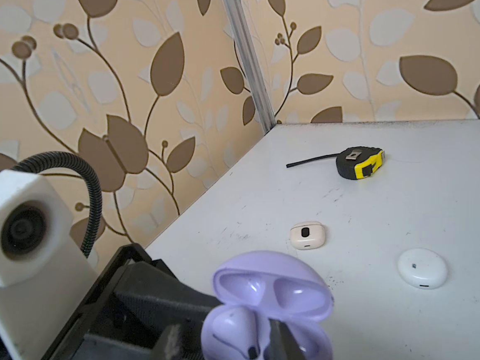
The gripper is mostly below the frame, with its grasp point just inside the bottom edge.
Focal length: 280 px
The gripper-frame vertical offset from the gripper line to the lilac charging case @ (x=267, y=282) comes out to 0.8 cm up.
Distance from the claw tips to the lilac earbud @ (x=236, y=321) is estimated at 1.0 cm.
Horizontally, the lilac charging case is offset from the gripper to the right.
